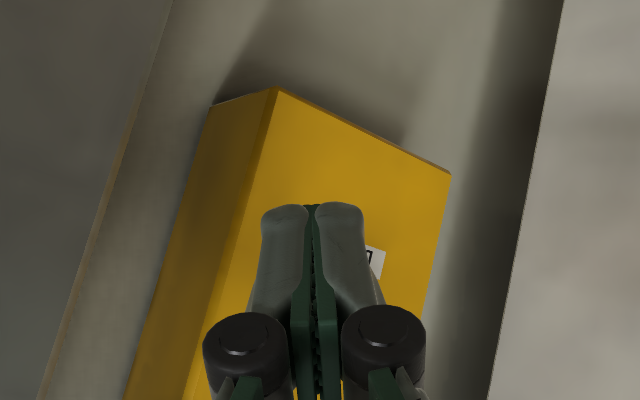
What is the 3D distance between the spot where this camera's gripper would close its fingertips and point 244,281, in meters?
0.106

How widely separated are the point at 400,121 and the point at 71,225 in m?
0.260

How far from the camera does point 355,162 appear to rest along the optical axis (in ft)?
0.883

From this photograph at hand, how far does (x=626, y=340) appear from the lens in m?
0.272

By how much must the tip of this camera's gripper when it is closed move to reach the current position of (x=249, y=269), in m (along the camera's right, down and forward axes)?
(-0.028, 0.011, 0.102)

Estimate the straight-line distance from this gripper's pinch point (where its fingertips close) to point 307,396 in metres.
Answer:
0.031

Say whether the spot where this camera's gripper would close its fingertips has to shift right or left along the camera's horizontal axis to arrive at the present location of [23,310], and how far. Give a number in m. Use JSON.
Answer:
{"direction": "left", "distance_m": 0.078}

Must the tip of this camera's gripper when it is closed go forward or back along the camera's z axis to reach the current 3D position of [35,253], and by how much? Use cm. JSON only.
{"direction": "forward", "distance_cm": 1.9}

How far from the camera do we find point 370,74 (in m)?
0.366

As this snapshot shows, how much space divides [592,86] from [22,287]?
30.8cm

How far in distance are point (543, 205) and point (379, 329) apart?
0.858ft

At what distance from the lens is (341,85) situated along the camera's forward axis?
1.155ft

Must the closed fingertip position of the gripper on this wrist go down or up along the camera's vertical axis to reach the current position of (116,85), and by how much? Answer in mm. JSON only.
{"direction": "up", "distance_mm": 51}

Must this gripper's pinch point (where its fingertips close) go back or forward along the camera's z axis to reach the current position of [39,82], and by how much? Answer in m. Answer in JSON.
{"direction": "forward", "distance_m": 0.019}

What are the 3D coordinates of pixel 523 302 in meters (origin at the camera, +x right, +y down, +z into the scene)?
(0.115, 0.058, 0.322)

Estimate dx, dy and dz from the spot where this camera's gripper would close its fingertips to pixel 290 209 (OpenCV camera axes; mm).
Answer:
(-6, -16, 1)

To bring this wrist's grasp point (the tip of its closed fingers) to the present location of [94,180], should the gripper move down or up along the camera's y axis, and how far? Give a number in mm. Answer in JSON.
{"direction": "up", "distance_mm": 24}

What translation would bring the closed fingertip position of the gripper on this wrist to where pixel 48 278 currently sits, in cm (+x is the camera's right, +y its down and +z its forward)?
(-7.3, 0.4, 2.1)

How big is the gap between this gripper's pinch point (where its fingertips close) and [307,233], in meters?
0.012

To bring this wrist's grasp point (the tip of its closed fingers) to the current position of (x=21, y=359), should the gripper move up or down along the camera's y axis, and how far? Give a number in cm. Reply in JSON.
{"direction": "down", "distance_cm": 2.5}
